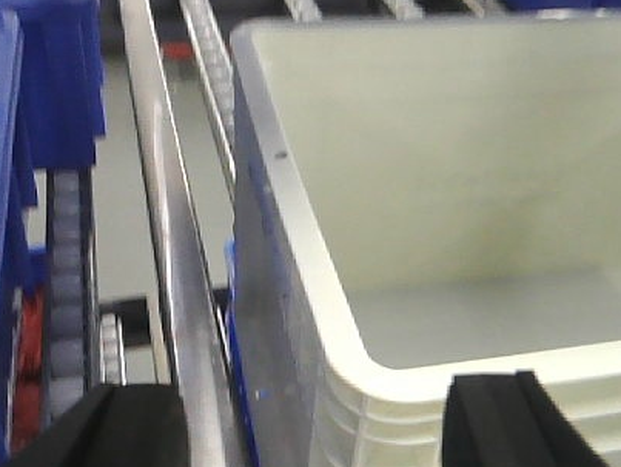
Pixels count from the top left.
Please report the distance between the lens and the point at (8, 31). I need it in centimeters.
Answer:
55 centimeters
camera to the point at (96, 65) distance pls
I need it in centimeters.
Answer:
67 centimeters
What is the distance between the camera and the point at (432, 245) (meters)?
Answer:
0.57 meters
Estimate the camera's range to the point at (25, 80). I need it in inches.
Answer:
25 inches
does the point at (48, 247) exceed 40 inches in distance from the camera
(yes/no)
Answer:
No
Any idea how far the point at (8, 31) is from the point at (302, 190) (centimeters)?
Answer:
33 centimeters
